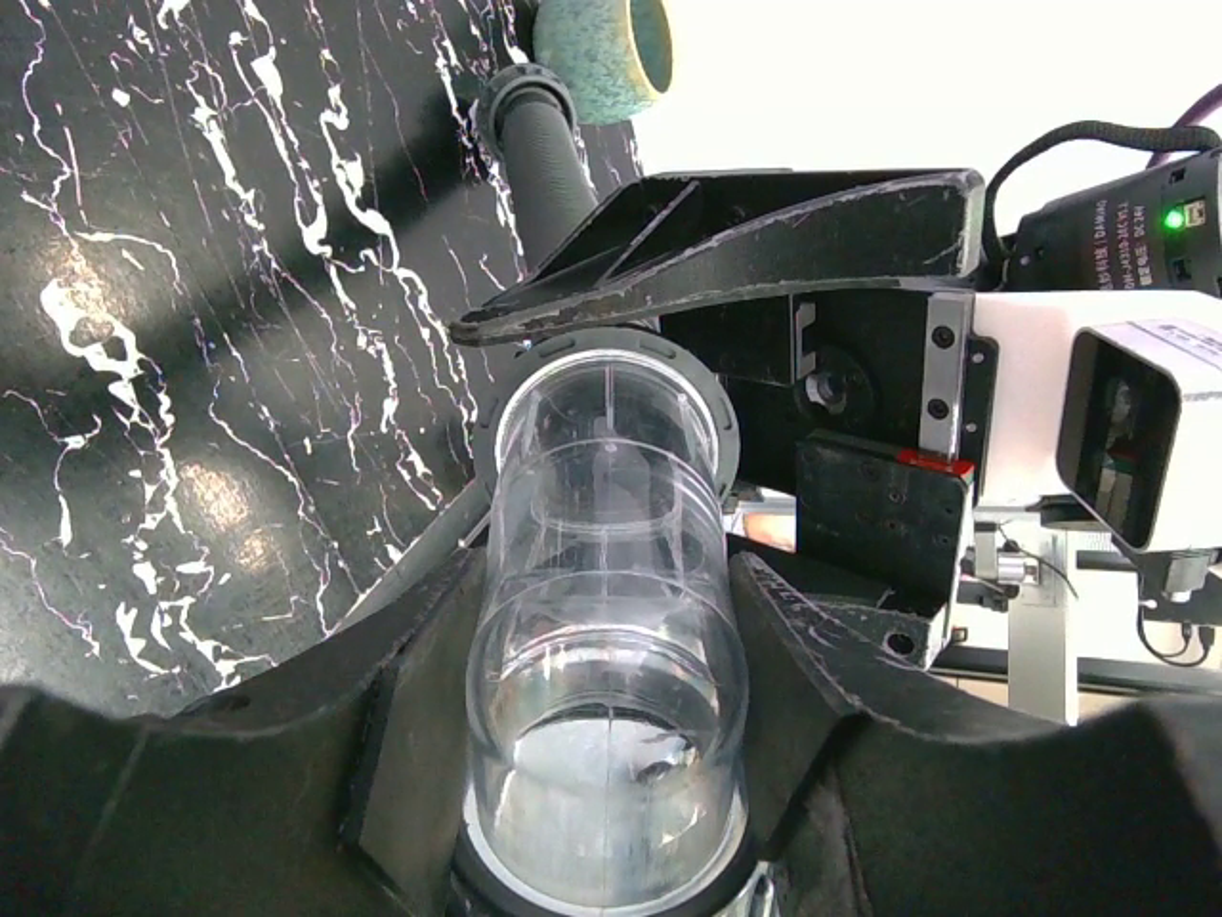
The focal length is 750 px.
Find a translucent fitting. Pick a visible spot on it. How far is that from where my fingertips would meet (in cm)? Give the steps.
Where the fingertips would meet: at (604, 562), depth ~ 14.9 cm
Translucent fitting: at (608, 667), depth ~ 10.5 cm
Ahead = object depth - fingertip depth = 10.5 - 14.9 = -4.4 cm
Right of the fingertips ~ 0.1 cm
Down from the fingertips ~ 0.9 cm
Total distance = sqrt(ahead**2 + right**2 + down**2) = sqrt((-4.4)**2 + 0.1**2 + 0.9**2) = 4.5 cm
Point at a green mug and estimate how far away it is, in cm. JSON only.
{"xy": [608, 48], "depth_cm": 53.0}
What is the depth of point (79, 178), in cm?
28.3
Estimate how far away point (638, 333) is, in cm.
18.5
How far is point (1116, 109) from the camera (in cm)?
62.2
